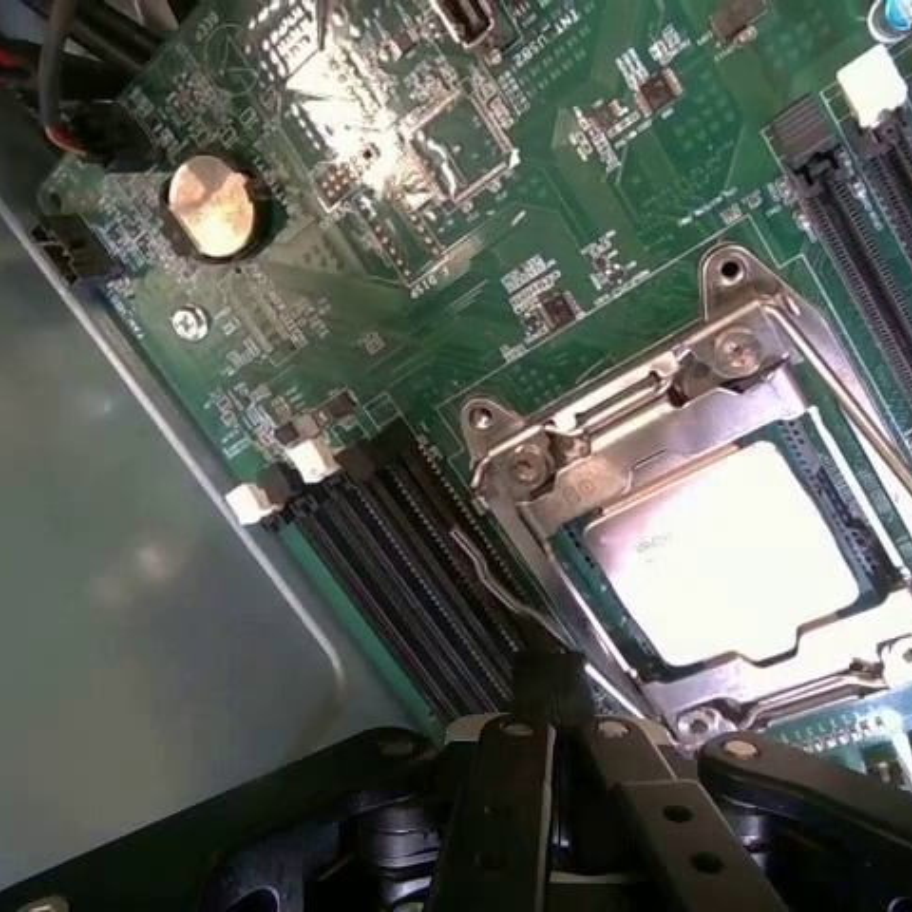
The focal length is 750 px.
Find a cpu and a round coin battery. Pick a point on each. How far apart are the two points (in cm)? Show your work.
Cpu: pixel (741, 551), depth ≈ 14.3 cm
Round coin battery: pixel (215, 204), depth ≈ 15.0 cm
Gap in the image plane ≈ 12.4 cm
Depth gap = 15.0 − 14.3 = 0.7 cm
Total distance = √(gap in the image plane² + depth gap²) = √(12.4² + 0.7²) = 12.4 cm
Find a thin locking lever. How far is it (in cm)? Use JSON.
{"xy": [502, 593], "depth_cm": 16.9}
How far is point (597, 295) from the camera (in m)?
0.141
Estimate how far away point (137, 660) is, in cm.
14.1
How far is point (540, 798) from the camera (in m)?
0.088
